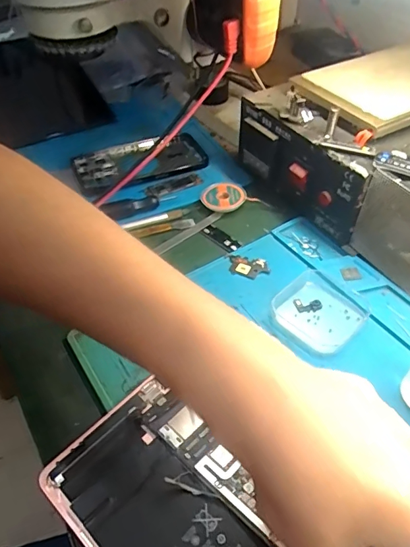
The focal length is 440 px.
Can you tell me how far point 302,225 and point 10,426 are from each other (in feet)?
3.65

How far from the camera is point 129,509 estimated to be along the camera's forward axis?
9.88 inches

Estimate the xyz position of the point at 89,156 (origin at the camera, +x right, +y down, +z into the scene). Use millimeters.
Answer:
(-130, -131, 492)

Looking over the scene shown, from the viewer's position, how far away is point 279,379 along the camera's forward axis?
15.4cm

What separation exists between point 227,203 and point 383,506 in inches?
12.61

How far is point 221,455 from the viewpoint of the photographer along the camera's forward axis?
0.27m

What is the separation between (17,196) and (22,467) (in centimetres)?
121.2

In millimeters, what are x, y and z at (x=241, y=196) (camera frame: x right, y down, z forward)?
(37, -78, 444)

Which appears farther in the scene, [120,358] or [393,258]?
[393,258]

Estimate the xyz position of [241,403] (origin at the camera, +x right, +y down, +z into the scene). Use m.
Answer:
(0.013, 0.045, 0.151)

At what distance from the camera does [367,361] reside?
320 mm

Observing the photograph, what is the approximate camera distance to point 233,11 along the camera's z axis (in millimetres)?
353

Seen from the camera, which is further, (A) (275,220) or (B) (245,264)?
(A) (275,220)

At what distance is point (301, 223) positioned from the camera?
419 mm

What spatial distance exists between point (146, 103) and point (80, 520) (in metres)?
0.53

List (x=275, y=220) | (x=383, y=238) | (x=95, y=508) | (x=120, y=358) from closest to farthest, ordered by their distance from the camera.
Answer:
(x=95, y=508) < (x=120, y=358) < (x=383, y=238) < (x=275, y=220)

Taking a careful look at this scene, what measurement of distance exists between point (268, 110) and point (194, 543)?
34.9cm

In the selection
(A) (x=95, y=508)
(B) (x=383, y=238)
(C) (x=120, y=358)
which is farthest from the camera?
(B) (x=383, y=238)

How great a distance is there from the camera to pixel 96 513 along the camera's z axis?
0.25 metres

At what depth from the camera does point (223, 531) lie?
0.795 feet

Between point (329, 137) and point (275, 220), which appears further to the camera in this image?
point (275, 220)

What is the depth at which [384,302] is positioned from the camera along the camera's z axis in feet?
1.18

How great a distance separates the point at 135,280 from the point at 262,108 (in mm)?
306
